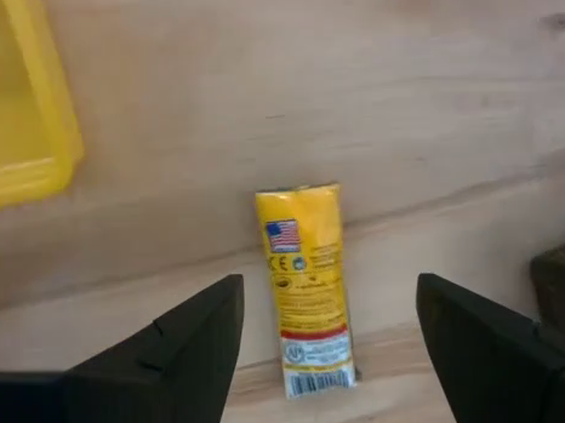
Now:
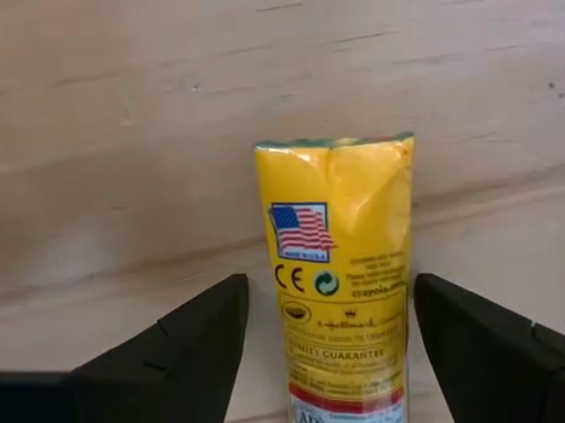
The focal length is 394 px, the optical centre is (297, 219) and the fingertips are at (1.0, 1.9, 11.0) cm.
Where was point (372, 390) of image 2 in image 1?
[329, 324]
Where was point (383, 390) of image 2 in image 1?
[335, 324]
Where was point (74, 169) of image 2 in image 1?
[154, 202]
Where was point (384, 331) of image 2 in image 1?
[332, 288]
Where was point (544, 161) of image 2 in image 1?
[413, 200]
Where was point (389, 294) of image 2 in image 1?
[333, 266]
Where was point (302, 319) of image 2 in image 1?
[286, 286]
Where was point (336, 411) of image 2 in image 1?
[309, 340]
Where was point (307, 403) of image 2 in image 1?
[292, 339]
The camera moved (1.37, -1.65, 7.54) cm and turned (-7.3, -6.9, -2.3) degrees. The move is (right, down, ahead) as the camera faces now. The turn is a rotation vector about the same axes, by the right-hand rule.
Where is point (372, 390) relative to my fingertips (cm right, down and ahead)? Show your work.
Match in image 1: (329, 324)
Lens distortion: small
Without the rotation = (329, 324) rotated by (7.3, 6.9, 2.3) degrees = (373, 275)
Parallax in y = 275 - 390 = -115 px
Pixels from centre = 275 - 219 = 56 px
Depth = (focal length × move down - pixels from centre × move ahead) / parallax = (394 × (-1.65) - 56 × 7.54) / (-115) = (-650.1 - 422.24) / (-115) = -1072.34 / (-115) = 9.3 cm
Right of the camera = (x - centre x) × depth / focal length = (372 - 297) × 9.3 / 394 = 1.8 cm
Down from the camera = (y - centre y) × depth / focal length = (390 - 219) × 9.3 / 394 = 4.0 cm
Offset = (right, down, depth) - fingertips = (1.8, 4.0, 9.3) - (1.0, 1.9, 11.0) = (0.8, 2.1, -1.7) cm
Between the fingers? maybe
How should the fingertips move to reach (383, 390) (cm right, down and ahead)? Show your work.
Match in image 1: (335, 324)
Lens distortion: small
Without the rotation = (335, 324) rotated by (7.3, 6.9, 2.3) degrees = (379, 275)
Parallax in y = 275 - 390 = -115 px
Pixels from centre = 275 - 219 = 56 px
Depth = (focal length × move down - pixels from centre × move ahead) / parallax = (394 × (-1.65) - 56 × 7.54) / (-115) = (-650.1 - 422.24) / (-115) = -1072.34 / (-115) = 9.3 cm
Right of the camera = (x - centre x) × depth / focal length = (383 - 297) × 9.3 / 394 = 2.0 cm
Down from the camera = (y - centre y) × depth / focal length = (390 - 219) × 9.3 / 394 = 4.0 cm
Offset = (right, down, depth) - fingertips = (2.0, 4.0, 9.3) - (1.0, 1.9, 11.0) = (1.0, 2.1, -1.7) cm
Between the fingers? maybe
